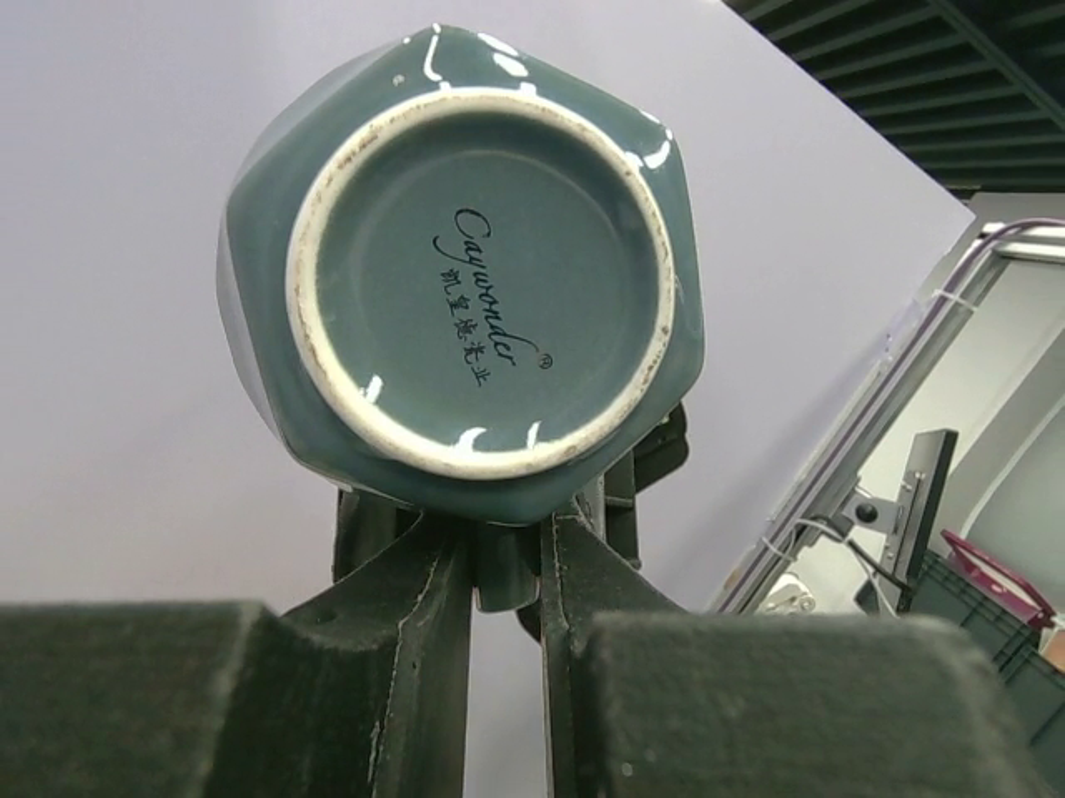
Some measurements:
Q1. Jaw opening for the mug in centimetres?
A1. 6.8 cm

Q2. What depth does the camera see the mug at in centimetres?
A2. 8.7 cm

